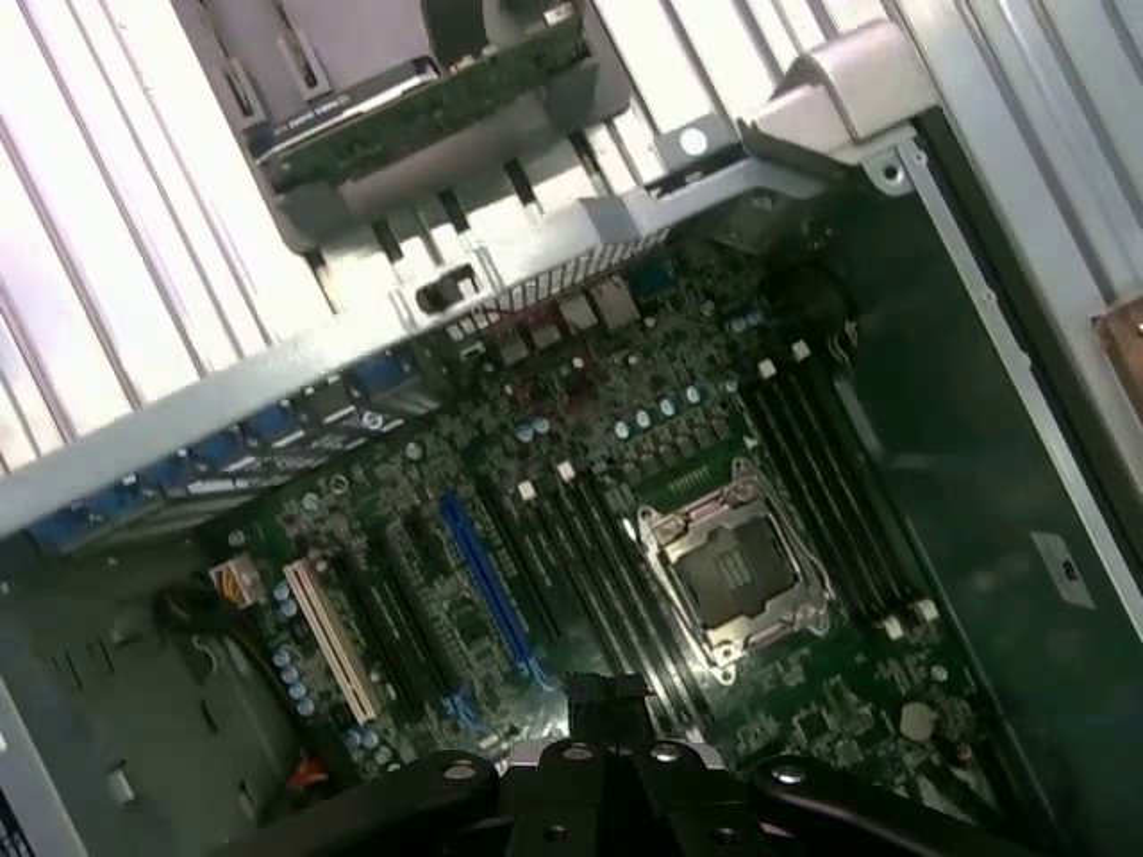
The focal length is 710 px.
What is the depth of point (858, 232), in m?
0.281
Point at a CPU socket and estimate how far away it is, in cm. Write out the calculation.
Location: (740, 575)
Opposite edges: (700, 500), (776, 640)
Span in the image = sqrt((776 - 700)^2 + (640 - 500)^2) = 159 px
True span ≈ 8.3 cm
Depth = focal length * true span / span in the image = 710 * 8.3 / 159 = 37.1 cm
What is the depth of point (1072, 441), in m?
0.225
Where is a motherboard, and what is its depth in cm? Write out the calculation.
Location: (640, 491)
Opposite edges: (292, 702), (885, 503)
Span in the image = sqrt((885 - 292)^2 + (702 - 503)^2) = 625 px
True span ≈ 32.3 cm
Depth = focal length * true span / span in the image = 710 * 32.3 / 625 = 36.7 cm
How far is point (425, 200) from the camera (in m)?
0.388
